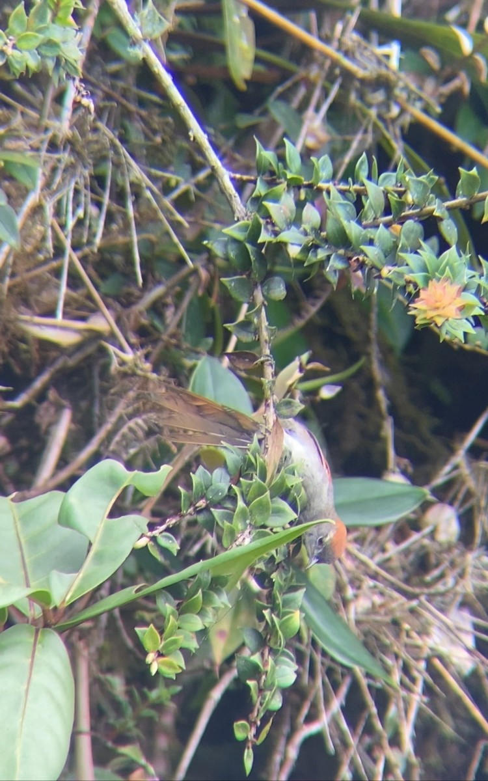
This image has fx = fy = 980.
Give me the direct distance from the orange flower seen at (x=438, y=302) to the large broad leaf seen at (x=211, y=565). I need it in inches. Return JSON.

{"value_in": 7.7}

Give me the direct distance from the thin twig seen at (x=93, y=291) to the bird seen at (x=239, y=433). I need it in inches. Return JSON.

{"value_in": 6.7}

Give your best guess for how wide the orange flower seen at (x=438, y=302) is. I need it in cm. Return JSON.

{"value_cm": 3.2}

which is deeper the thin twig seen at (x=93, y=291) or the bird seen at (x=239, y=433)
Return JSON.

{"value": "thin twig"}

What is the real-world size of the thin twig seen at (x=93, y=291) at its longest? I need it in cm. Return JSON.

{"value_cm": 11.2}

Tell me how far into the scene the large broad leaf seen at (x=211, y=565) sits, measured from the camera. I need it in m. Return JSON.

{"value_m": 0.492}

